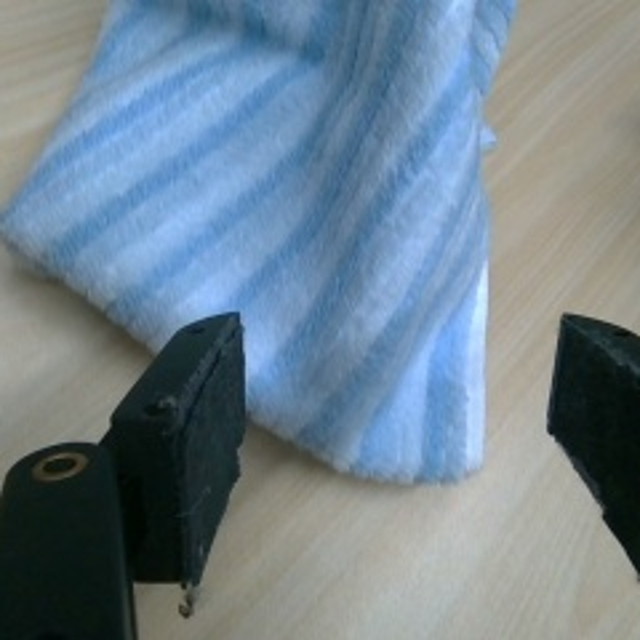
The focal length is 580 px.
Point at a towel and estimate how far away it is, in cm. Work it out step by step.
Position in the image: (252, 185)
Edges: (7, 209), (485, 243)
Size in the image = √((485 - 7)² + (243 - 209)²) = 479 px
Real size ≈ 12.4 cm
Distance = focal length · real size / size in the image = 580 · 12.4 / 479 = 15.0 cm
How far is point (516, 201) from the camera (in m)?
0.239
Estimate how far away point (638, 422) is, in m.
0.078
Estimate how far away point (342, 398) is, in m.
0.144
